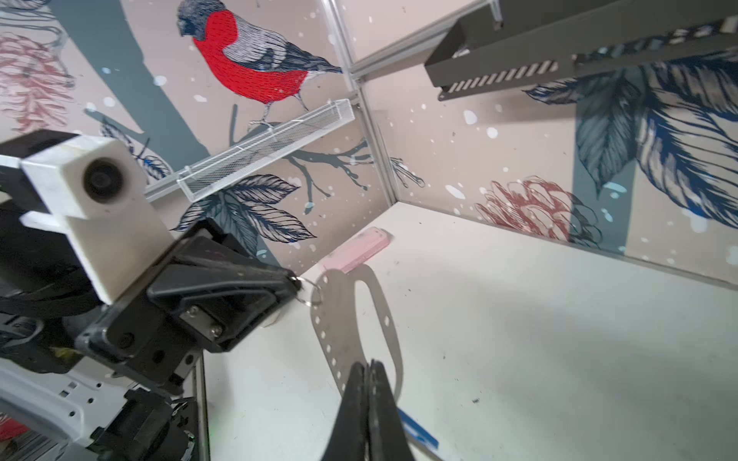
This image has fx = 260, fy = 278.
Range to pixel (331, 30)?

73.2 centimetres

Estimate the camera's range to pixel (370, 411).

7.3 centimetres

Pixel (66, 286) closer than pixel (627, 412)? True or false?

true

